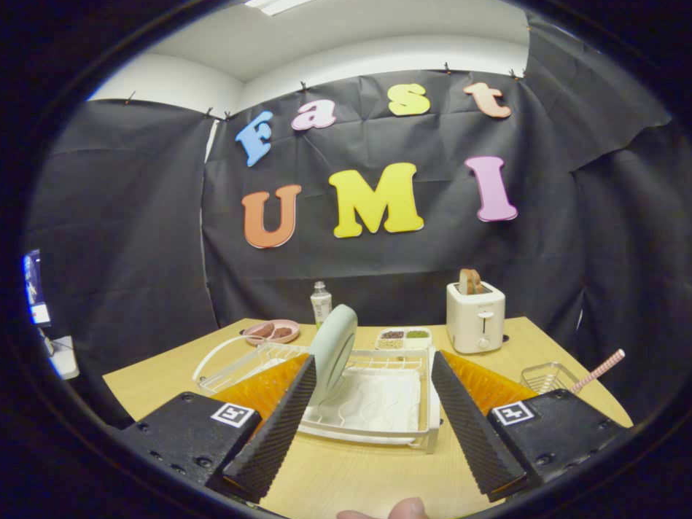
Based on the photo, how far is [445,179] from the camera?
82.7 cm

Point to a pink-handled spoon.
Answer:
(599,370)

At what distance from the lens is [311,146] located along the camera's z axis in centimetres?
97.3

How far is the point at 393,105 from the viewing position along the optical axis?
2.829ft

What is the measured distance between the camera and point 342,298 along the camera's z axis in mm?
946

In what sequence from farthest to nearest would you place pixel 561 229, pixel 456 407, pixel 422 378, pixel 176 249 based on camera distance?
pixel 176 249
pixel 561 229
pixel 422 378
pixel 456 407

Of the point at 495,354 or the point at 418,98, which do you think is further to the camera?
the point at 418,98

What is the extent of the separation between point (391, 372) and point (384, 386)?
5.4 centimetres

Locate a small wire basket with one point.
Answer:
(547,377)

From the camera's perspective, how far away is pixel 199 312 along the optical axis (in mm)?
1020

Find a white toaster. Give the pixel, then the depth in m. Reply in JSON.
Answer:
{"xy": [476, 315], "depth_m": 0.470}

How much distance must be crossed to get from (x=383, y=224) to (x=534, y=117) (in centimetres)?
100.1

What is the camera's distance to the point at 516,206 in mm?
735

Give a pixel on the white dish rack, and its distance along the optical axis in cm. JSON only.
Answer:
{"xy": [369, 404], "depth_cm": 32.7}

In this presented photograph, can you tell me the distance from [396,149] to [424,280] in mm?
632

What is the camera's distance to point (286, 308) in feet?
3.320

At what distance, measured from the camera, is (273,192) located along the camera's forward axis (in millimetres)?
1022

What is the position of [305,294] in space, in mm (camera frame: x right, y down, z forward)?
(-174, 171, 987)

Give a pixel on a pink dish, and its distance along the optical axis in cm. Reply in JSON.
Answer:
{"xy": [272, 332], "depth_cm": 79.2}

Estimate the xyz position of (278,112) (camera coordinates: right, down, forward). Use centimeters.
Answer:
(-41.7, -94.4, 102.9)

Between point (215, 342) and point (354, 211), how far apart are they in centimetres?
78.2

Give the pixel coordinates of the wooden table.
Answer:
(354, 474)

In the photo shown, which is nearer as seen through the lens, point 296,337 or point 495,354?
point 495,354
